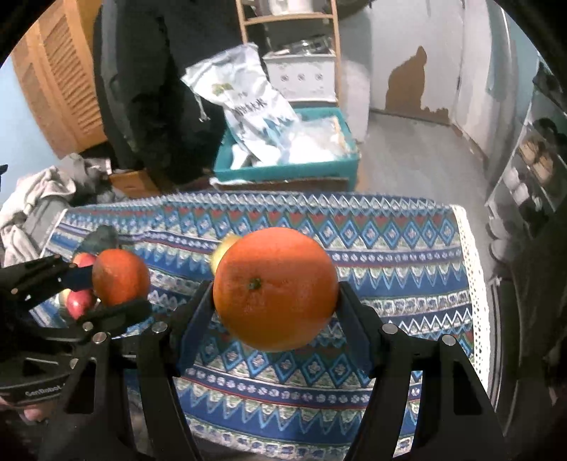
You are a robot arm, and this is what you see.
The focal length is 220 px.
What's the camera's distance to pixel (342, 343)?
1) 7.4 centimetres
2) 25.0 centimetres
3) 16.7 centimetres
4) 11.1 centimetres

2

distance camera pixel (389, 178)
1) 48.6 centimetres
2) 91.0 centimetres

2

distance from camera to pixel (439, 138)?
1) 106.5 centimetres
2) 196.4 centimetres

1

